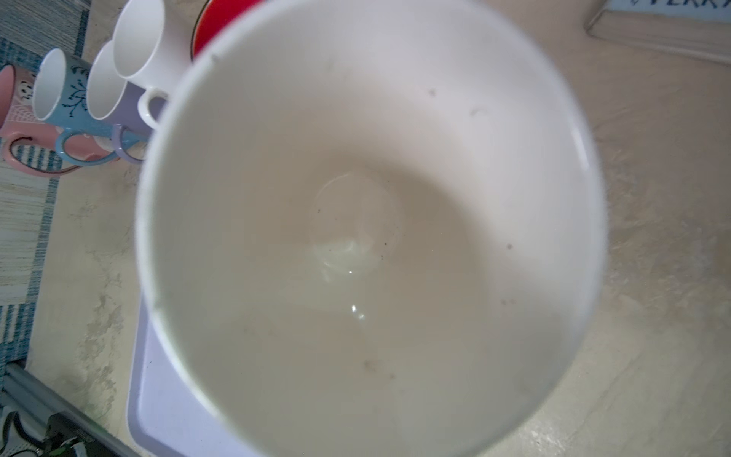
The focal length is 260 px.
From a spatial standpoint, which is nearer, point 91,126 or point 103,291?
point 91,126

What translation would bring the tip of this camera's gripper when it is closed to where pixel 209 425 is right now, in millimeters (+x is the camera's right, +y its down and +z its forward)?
(-170, 161, 195)

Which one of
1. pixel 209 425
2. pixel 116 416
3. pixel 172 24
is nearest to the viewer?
pixel 172 24

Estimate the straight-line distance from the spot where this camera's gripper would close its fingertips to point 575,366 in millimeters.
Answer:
175

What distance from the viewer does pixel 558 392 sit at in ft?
0.59

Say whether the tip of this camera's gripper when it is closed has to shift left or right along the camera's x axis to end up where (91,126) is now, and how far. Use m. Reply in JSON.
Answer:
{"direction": "left", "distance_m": 0.340}

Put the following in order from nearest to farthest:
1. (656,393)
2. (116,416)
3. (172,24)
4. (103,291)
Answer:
(656,393) < (172,24) < (116,416) < (103,291)

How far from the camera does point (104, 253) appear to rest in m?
0.41

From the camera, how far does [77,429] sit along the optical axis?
1.261 feet

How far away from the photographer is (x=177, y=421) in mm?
309

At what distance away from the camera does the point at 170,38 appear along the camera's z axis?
23.1cm

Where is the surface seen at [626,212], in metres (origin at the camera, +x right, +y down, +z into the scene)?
(0.180, -0.008, 0.174)

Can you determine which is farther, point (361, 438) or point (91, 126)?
point (91, 126)

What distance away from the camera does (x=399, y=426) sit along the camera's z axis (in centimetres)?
6.3

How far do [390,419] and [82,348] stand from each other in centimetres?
58.7

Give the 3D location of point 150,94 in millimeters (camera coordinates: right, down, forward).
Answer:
(-204, -118, 248)

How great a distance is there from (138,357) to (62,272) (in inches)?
11.06

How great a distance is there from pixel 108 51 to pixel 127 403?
406 millimetres

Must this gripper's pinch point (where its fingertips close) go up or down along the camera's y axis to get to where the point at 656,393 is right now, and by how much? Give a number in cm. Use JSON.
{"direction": "down", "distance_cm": 4.8}

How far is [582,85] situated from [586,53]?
0.02 m

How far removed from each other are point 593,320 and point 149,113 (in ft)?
1.33

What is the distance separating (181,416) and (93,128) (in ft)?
1.16

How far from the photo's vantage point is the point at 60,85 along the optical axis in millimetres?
302

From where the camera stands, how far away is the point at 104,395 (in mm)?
375

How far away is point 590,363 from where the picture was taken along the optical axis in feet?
0.57

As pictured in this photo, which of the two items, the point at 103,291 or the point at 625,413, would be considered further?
the point at 103,291

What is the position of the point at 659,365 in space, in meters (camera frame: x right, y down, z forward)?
(0.188, 0.082, 0.161)
